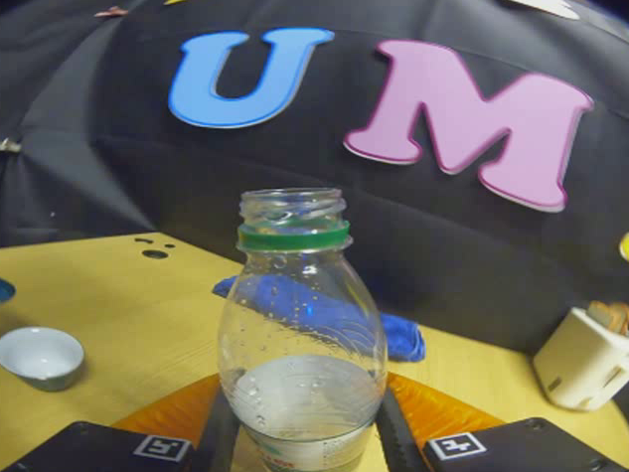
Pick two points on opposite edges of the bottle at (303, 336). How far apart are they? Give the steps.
Physical size: about 5.5 cm
Edge pixels: (219, 336), (385, 336)
Apparent size = 385 - 219 = 166 px
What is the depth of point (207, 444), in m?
0.079
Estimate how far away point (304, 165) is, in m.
0.541
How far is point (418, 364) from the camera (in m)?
0.454
